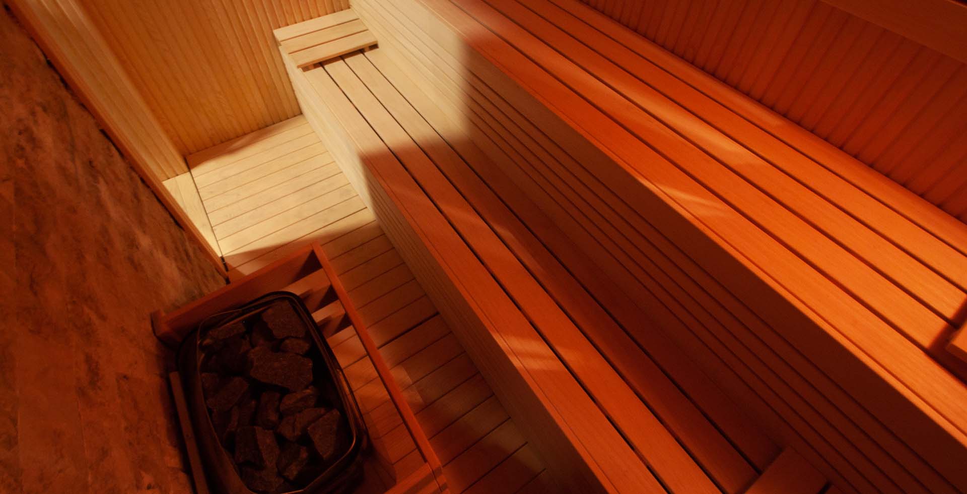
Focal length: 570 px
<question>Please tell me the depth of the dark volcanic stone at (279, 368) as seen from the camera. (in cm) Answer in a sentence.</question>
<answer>From the look of it, the dark volcanic stone at (279, 368) is 104.3 cm from the camera.</answer>
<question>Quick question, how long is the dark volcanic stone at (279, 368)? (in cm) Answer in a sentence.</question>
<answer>At its longest, the dark volcanic stone at (279, 368) measures roughly 12.0 cm.</answer>
